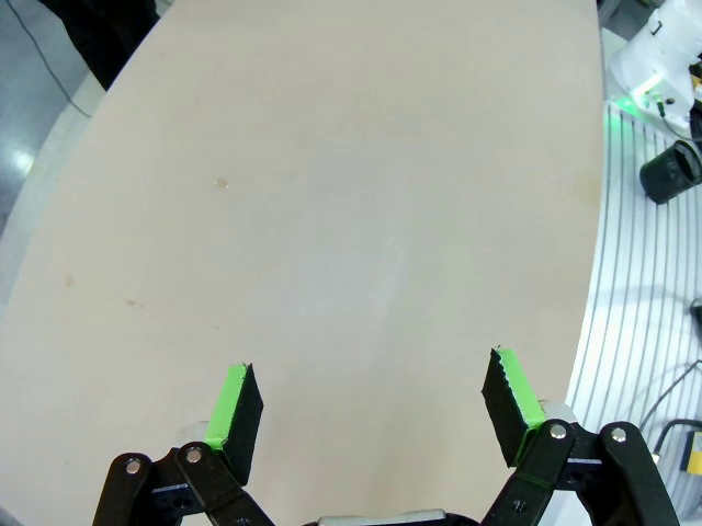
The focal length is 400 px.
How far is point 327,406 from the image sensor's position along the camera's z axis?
338mm

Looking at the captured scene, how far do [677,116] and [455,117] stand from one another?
64.8 centimetres

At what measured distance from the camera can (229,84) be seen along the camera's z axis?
15.99 inches

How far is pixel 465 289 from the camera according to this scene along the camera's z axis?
14.36 inches

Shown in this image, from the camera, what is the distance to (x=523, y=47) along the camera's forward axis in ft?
1.434

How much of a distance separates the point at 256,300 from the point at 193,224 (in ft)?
0.331

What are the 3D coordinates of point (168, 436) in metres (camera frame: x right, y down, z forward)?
(-0.172, 0.158, 0.325)

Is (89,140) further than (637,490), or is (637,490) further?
(89,140)

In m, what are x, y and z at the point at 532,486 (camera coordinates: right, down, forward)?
(0.040, 0.047, 0.071)

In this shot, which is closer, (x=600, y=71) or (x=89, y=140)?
(x=89, y=140)

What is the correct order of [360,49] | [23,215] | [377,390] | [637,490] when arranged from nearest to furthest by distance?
[637,490]
[377,390]
[360,49]
[23,215]

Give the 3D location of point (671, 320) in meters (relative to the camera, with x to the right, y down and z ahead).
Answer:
(0.550, 0.089, 0.520)

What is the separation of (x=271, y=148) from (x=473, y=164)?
0.687 ft

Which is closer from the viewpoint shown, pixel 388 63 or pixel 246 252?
pixel 246 252

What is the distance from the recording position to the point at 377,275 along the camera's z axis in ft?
1.196

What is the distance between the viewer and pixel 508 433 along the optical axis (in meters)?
0.106

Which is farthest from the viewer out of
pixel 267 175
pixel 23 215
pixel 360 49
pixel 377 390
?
pixel 23 215

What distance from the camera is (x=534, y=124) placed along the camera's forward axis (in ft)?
1.344

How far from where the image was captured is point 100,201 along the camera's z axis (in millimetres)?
371

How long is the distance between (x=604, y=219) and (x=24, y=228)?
1.949 meters

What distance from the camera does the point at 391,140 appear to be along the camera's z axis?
15.56 inches

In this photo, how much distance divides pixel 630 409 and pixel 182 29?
2.776 ft

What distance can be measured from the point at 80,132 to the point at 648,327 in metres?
1.991
